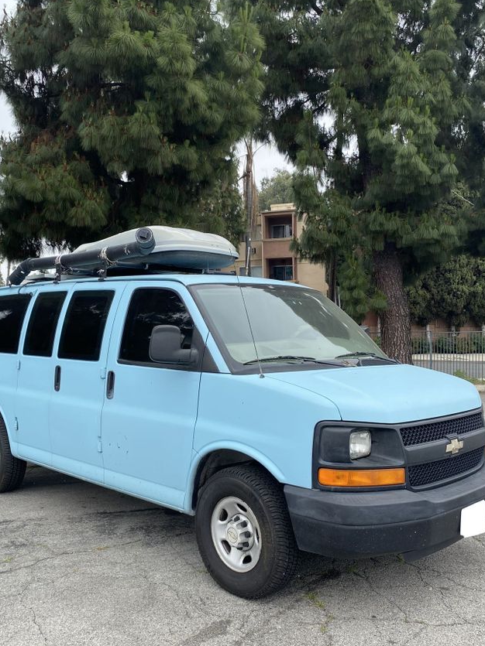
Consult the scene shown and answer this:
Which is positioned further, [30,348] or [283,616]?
[30,348]

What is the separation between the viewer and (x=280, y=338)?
14.7 feet

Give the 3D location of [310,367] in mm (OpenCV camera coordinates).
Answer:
(431, 281, 4199)

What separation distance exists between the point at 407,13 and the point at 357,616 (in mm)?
16012

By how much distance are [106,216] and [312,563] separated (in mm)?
9116

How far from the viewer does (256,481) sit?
3742mm

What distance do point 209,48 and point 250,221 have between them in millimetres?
18229

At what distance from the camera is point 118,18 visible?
10942 millimetres

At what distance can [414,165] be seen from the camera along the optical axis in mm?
14215

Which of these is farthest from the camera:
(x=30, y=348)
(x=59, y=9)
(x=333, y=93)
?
(x=333, y=93)

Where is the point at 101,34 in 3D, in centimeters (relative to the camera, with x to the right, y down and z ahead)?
(-233, -479, 1106)

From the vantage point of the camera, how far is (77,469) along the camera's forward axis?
5.11 meters

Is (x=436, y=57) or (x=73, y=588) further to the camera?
(x=436, y=57)

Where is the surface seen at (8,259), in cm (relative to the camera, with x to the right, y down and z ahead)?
(-468, -127, 1316)

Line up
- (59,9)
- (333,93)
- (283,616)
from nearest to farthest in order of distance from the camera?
(283,616) < (59,9) < (333,93)

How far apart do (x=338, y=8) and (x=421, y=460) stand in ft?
47.8

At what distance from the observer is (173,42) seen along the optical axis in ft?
36.1

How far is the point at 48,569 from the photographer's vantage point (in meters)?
4.35

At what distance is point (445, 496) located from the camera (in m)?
3.66

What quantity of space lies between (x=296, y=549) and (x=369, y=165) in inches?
536

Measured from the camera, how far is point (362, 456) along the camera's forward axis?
3.54 metres

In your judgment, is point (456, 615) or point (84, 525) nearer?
point (456, 615)

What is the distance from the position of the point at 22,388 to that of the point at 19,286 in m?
1.06
